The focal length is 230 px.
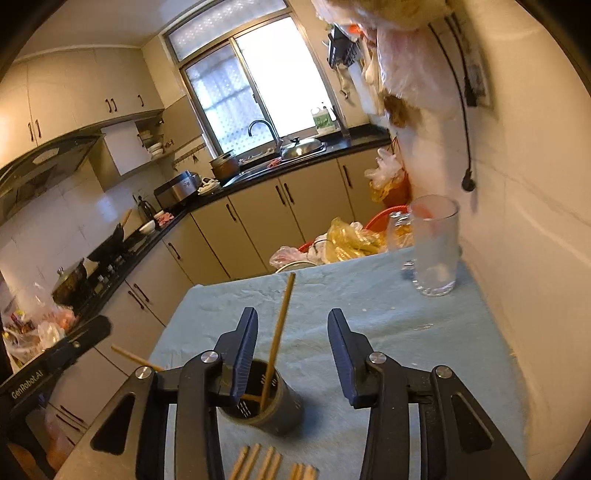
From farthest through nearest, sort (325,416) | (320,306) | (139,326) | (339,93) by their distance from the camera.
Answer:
(339,93)
(139,326)
(320,306)
(325,416)

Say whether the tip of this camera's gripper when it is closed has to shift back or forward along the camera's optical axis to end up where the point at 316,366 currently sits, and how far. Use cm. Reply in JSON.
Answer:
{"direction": "forward", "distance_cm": 18.6}

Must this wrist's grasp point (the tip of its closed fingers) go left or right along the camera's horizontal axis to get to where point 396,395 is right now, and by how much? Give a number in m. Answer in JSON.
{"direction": "right", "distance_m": 0.033}

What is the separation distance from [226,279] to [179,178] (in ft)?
2.988

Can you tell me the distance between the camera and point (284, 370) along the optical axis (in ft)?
1.070

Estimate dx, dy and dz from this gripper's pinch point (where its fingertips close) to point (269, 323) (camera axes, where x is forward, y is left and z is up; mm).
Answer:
(294, 44, -96)

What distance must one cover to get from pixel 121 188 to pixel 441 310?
6.993 feet

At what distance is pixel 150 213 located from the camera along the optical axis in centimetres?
158.6

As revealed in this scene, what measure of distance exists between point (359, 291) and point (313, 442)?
277 mm

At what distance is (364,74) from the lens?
0.781 metres

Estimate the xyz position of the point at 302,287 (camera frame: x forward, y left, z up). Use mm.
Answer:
(478, -24, -68)

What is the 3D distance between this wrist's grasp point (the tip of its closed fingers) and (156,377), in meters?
0.083

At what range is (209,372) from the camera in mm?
69

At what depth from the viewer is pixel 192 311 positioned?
0.543 metres

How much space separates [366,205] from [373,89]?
780 millimetres

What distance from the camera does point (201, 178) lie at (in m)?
1.837

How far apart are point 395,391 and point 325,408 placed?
254 millimetres

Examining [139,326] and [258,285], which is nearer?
[258,285]

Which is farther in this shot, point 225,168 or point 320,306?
point 225,168

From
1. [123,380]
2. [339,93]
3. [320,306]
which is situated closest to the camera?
[320,306]

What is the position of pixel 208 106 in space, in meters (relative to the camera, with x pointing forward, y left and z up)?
(1.663, 0.763, 1.366)

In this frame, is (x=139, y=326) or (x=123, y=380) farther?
(x=139, y=326)

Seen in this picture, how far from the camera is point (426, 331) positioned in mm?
285

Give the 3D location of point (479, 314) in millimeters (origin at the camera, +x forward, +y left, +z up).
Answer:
(257, -296, -93)

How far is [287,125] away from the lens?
168.7 centimetres

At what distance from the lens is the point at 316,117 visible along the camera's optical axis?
1.553 m

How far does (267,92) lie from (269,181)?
929 millimetres
